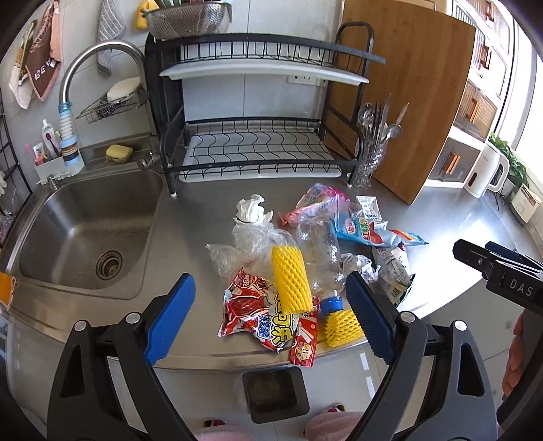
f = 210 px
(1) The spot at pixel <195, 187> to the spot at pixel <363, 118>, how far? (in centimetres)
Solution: 36.9 centimetres
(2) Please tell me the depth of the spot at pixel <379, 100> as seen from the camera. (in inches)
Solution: 15.4 inches
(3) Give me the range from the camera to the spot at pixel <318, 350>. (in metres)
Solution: 0.226 metres
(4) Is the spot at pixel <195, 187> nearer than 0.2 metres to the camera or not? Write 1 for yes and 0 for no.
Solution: 0
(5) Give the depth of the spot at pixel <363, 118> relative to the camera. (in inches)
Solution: 13.6 inches
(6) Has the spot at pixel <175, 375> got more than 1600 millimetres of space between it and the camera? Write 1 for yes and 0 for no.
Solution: 0
